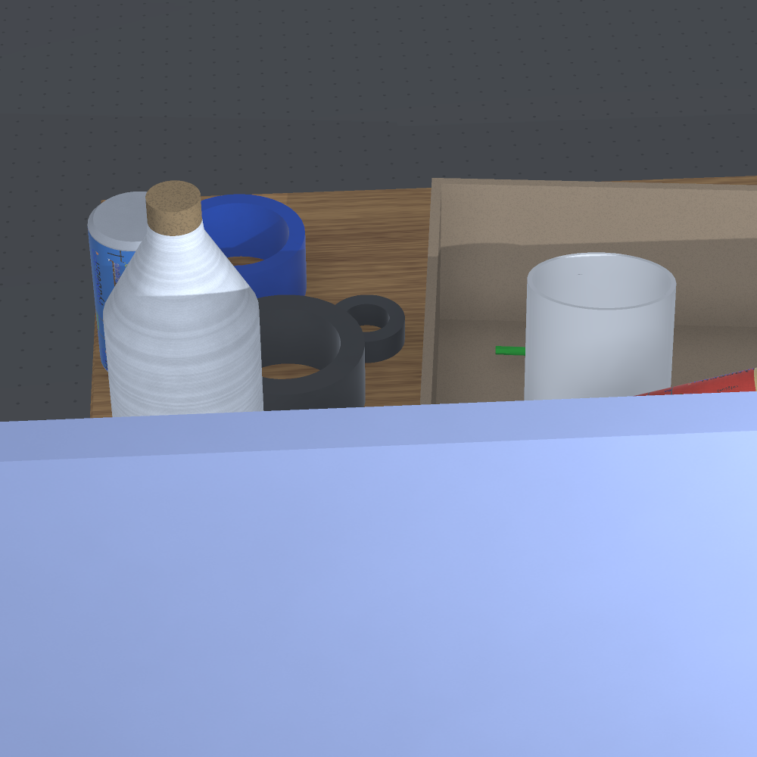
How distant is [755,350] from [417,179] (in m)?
1.499

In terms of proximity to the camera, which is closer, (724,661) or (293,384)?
(724,661)

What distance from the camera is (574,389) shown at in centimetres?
151.8

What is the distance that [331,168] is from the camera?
321.8cm

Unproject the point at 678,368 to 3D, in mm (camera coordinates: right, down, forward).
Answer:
(208, -7, 1719)

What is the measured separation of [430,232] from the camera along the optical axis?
1646 mm

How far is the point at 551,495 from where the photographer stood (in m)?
0.822

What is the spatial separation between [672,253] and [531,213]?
4.09 inches

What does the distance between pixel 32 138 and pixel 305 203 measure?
1.463 meters

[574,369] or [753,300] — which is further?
[753,300]

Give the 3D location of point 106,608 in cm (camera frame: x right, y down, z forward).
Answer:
(-9.3, 7.8, 84.3)

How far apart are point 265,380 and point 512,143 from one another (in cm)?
166.9

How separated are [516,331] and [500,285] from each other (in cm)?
3.6

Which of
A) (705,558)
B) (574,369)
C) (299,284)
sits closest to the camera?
(705,558)

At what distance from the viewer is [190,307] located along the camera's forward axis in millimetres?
1359

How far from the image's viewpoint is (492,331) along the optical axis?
1.753 meters

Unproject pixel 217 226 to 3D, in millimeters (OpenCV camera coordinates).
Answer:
(-117, -111, 1807)

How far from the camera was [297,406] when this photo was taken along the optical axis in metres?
1.636

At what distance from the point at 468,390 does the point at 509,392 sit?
2.8cm

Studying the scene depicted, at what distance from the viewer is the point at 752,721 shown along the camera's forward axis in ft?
2.942

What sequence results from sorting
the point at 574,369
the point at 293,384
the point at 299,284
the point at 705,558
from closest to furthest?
the point at 705,558, the point at 574,369, the point at 293,384, the point at 299,284

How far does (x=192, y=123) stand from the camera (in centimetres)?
330.1

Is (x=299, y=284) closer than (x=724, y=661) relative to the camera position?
No
